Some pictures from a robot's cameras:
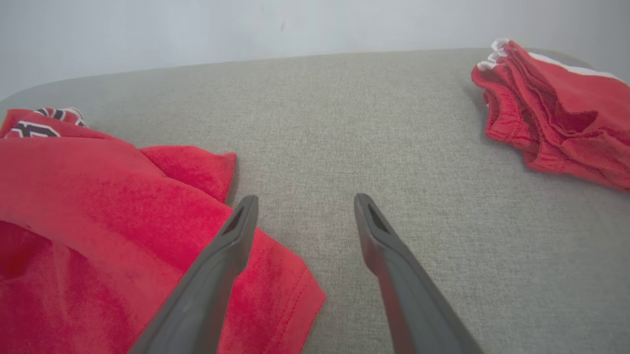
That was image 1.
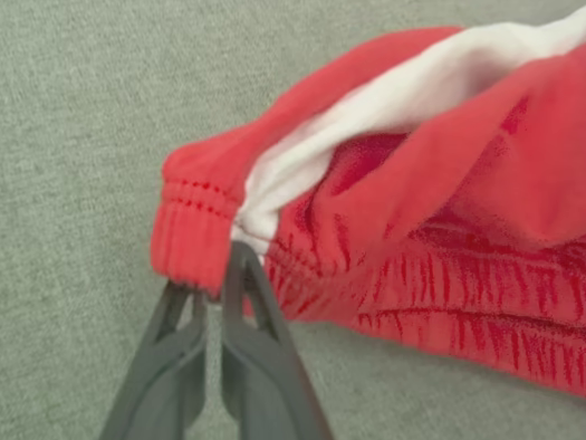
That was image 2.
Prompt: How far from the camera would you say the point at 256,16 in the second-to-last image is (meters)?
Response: approximately 0.463 metres

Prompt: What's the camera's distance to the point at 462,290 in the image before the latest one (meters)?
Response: approximately 0.138 metres

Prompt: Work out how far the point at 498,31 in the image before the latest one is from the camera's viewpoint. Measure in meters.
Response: approximately 0.437 metres

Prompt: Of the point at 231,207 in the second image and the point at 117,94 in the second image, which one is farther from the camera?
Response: the point at 117,94 in the second image

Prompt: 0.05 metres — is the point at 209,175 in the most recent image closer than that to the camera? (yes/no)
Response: no

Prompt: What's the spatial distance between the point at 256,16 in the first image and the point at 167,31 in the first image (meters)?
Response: approximately 0.202 metres

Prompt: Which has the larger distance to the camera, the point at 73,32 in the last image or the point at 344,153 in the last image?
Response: the point at 73,32 in the last image

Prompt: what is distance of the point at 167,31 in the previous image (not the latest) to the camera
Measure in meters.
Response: approximately 0.495 metres

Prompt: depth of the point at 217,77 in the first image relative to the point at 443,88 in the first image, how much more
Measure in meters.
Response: approximately 0.071 metres

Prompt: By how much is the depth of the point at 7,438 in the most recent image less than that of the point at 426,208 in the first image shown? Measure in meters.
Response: 0.054 metres

